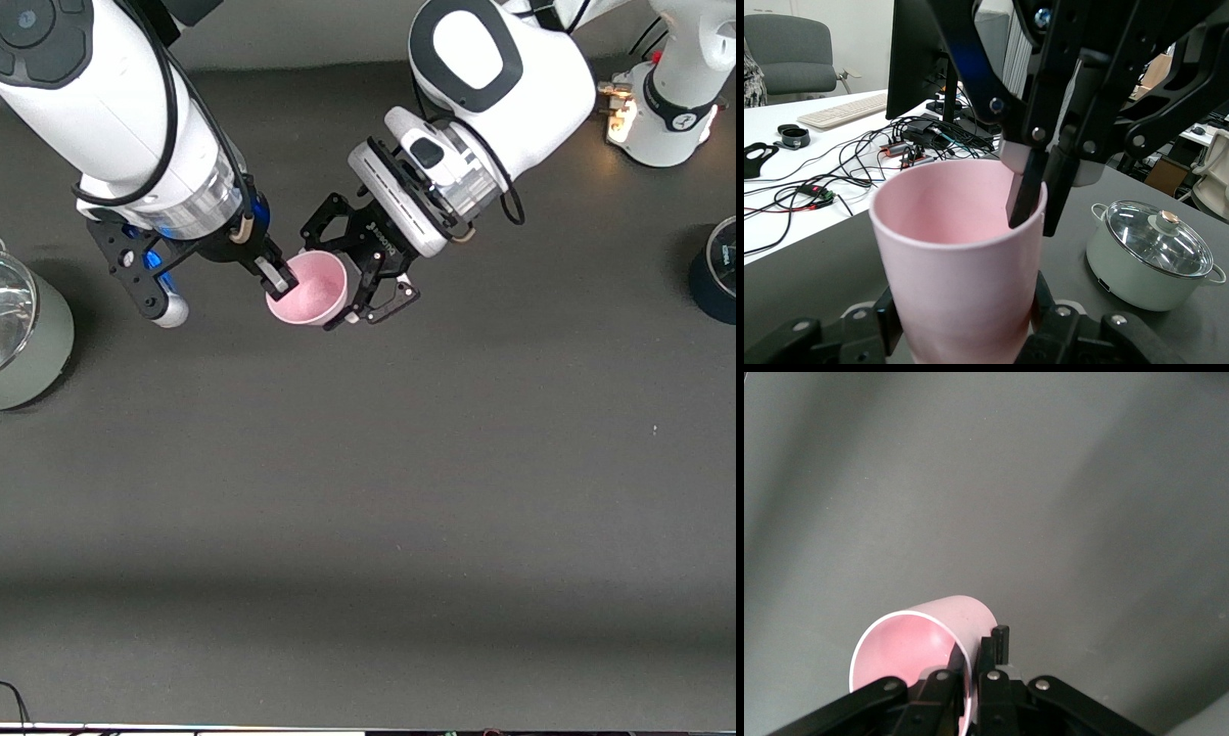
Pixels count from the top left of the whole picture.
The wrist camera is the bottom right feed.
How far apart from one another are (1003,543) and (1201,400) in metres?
0.42

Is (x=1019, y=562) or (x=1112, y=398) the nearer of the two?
(x=1112, y=398)

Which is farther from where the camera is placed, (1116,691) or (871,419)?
(1116,691)

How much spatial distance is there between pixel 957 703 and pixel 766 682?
33.98 inches

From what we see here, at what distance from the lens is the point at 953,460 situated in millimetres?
537

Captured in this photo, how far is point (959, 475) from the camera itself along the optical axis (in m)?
0.55

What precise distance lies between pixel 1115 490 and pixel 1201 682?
1.741ft

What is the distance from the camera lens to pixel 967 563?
60.7 cm

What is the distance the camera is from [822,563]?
617 mm

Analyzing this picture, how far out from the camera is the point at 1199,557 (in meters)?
0.59

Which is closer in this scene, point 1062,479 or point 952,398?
point 952,398

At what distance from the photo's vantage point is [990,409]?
19.86 inches

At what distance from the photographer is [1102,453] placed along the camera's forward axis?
524 millimetres

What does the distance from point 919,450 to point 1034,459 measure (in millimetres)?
210

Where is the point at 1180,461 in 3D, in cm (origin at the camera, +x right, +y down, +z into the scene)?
(34.7, -16.8, 52.4)

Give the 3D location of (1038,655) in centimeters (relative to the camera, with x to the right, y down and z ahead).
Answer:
(11.8, 23.5, 68.2)

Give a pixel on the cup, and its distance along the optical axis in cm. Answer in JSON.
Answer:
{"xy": [926, 648], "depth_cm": 21.9}

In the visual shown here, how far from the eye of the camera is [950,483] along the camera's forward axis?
0.55m
